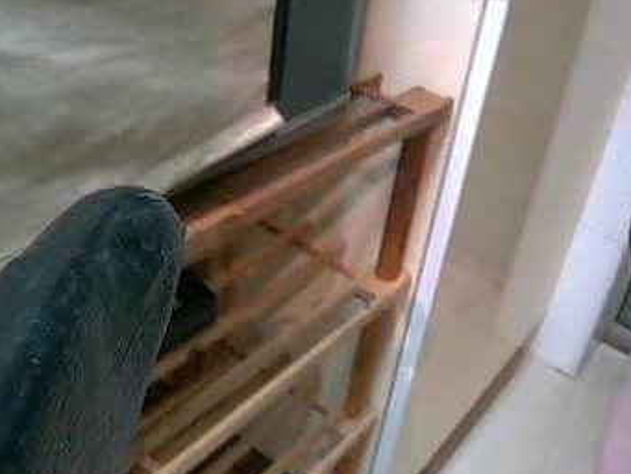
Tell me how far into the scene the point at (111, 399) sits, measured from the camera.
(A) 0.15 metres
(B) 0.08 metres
B

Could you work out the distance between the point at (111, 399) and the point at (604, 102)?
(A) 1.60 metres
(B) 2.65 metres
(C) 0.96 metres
C

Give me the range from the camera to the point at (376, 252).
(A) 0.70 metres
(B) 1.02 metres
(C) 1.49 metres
A

